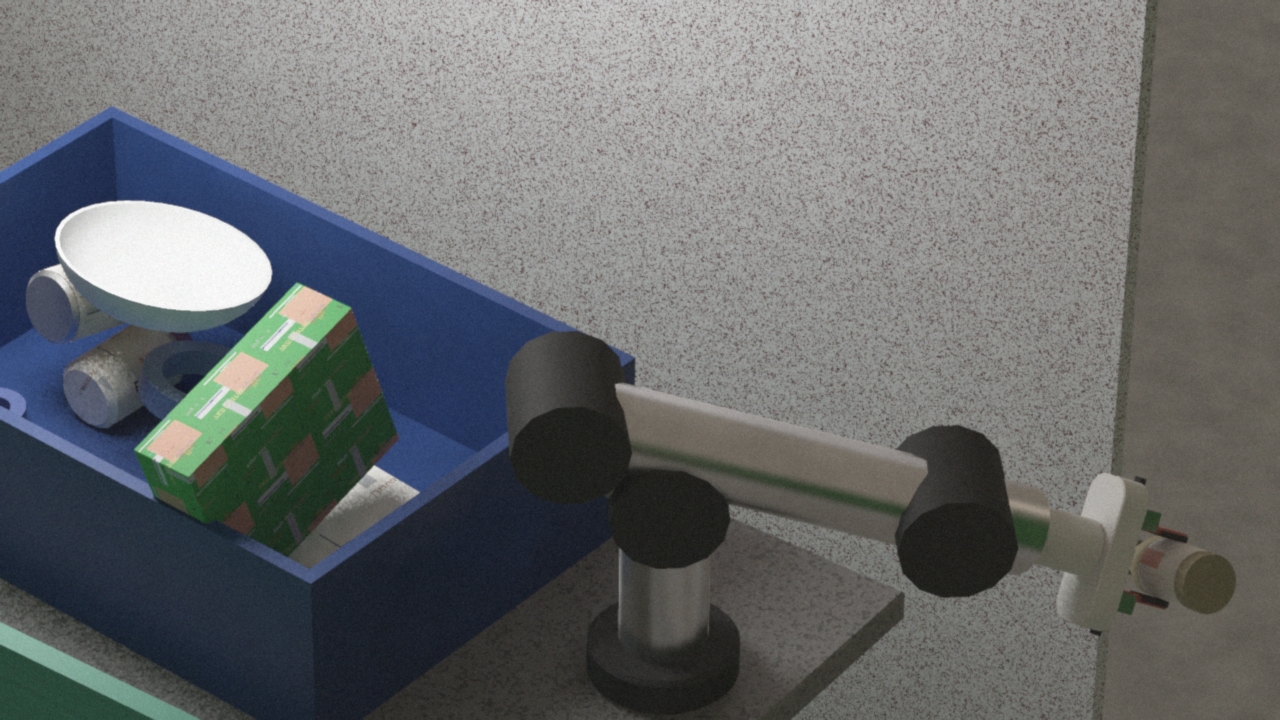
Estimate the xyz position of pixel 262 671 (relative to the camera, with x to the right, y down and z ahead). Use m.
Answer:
(-0.301, 0.249, 4.221)

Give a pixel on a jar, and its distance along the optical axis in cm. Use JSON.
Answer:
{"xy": [113, 375], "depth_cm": 453.9}

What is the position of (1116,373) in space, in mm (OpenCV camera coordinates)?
(413, 12, 4584)

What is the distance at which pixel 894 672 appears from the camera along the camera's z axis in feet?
16.183

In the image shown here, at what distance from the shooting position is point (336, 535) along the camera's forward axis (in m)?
4.339

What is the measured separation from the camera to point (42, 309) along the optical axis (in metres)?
4.533

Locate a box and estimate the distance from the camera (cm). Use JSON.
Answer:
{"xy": [275, 426], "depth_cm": 421.1}

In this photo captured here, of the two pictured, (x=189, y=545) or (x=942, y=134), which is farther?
(x=942, y=134)

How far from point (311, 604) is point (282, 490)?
0.144m

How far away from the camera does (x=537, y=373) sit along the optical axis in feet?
13.585

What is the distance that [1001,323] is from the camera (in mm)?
4637

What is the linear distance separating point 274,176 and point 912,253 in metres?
0.758

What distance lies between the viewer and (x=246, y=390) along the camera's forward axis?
4196 millimetres

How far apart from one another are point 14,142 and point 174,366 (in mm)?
844

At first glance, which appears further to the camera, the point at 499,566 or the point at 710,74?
the point at 710,74

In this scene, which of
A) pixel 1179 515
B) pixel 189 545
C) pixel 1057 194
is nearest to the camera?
pixel 189 545

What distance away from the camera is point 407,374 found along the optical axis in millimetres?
4565

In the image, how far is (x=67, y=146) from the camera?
4.637 metres

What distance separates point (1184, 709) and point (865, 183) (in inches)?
49.97
